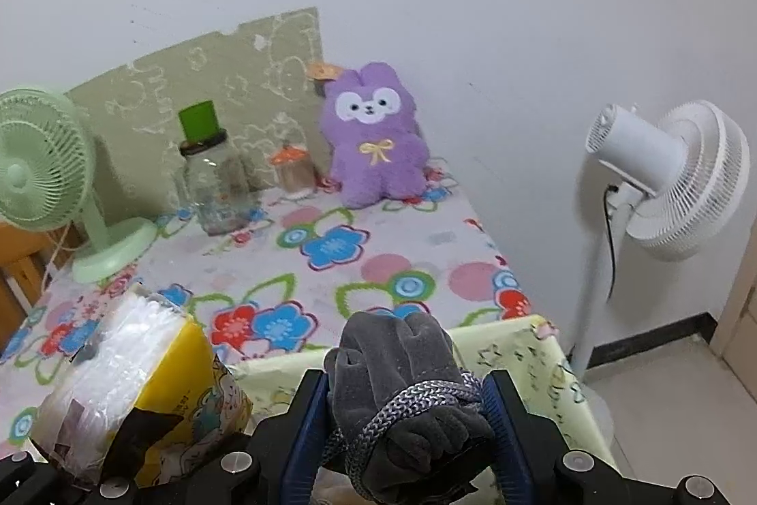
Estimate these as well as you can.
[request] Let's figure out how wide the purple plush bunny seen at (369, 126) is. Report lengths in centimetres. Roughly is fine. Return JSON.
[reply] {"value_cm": 12}
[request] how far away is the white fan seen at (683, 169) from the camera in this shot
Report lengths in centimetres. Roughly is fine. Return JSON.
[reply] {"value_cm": 54}
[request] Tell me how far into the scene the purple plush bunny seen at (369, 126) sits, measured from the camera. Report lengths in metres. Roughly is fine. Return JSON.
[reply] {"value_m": 0.54}
